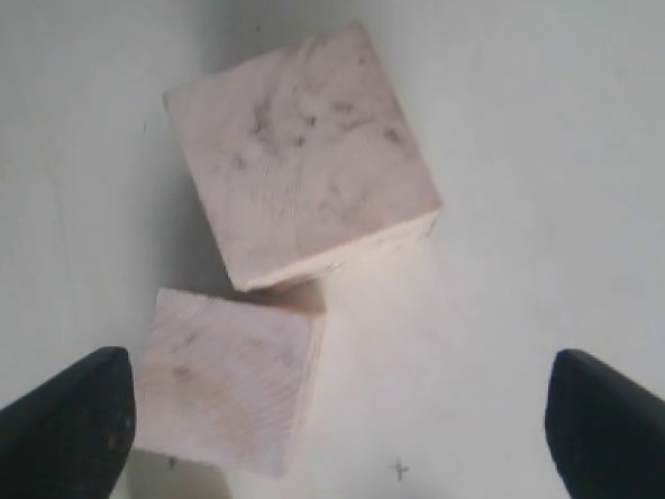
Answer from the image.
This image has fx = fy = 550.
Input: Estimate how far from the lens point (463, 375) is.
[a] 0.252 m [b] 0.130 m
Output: [a]
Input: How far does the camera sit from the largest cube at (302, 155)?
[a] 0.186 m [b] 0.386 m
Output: [a]
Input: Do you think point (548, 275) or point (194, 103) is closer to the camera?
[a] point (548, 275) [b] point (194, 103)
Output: [b]
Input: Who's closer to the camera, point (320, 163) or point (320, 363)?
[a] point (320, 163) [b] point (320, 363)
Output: [a]
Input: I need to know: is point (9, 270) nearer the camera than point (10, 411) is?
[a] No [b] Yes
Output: [a]
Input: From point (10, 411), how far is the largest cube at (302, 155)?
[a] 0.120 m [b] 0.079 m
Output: [a]
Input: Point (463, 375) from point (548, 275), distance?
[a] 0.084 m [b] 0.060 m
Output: [b]
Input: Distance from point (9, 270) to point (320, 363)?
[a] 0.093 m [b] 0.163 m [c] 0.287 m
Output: [b]
